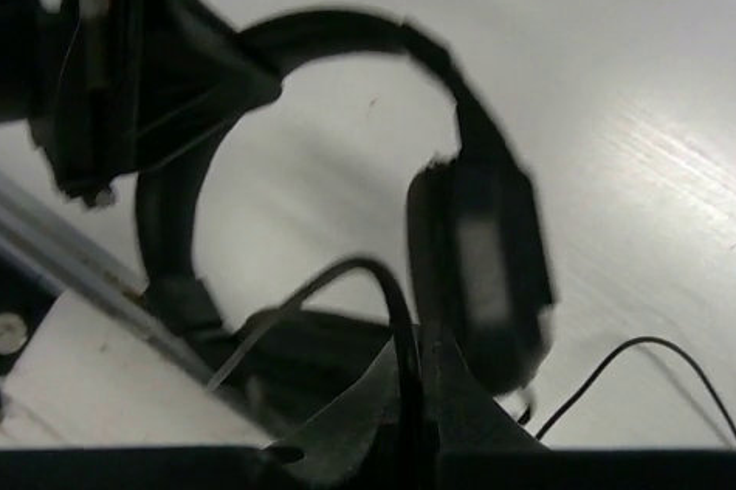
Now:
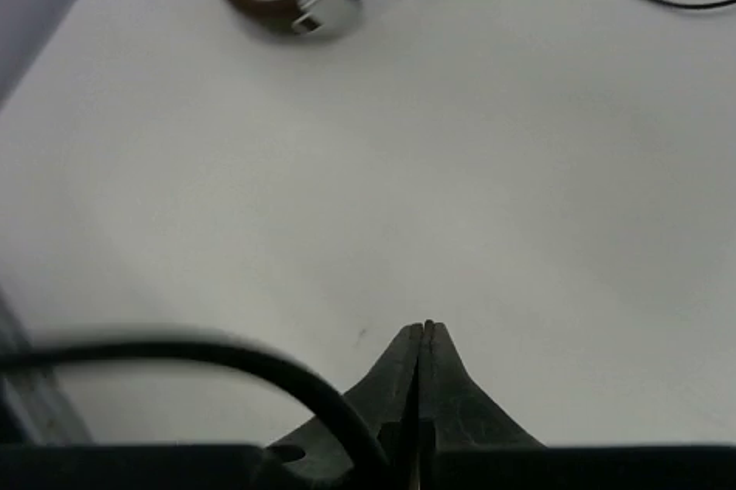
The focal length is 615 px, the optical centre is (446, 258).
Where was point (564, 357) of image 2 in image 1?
[549, 98]
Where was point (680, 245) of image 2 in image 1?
[629, 6]
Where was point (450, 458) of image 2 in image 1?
on the gripper
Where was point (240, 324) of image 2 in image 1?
hidden
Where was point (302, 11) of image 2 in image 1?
out of view
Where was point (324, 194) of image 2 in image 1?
out of view
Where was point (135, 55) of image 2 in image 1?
out of view
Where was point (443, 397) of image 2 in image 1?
on the gripper
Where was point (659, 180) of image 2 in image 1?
out of view
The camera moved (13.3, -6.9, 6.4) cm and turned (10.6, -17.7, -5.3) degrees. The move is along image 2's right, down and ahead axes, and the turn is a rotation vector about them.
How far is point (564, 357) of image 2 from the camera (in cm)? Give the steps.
In image 1: (549, 98)
Lens distortion: small
Without the rotation = (549, 98) rotated by (-10.6, 17.7, 5.3) degrees = (766, 225)
Shift in x = 766 - 564 = 202 px
Pixels from centre = 766 - 446 = 320 px
Depth = (focal length × move right - pixels from centre × move ahead) / shift = (615 × 13.3 - 320 × 6.4) / 202 = (8179.5 - 2048) / 202 = 6131.5 / 202 = 30.4 cm
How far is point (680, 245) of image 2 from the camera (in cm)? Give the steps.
In image 1: (629, 6)
Lens distortion: small
Without the rotation = (629, 6) rotated by (-10.6, 17.7, 5.3) degrees = (867, 131)
Shift in x = 867 - 680 = 187 px
Pixels from centre = 867 - 446 = 421 px
Depth = (focal length × move right - pixels from centre × move ahead) / shift = (615 × 13.3 - 421 × 6.4) / 187 = (8179.5 - 2694.4) / 187 = 5485.1 / 187 = 29.3 cm
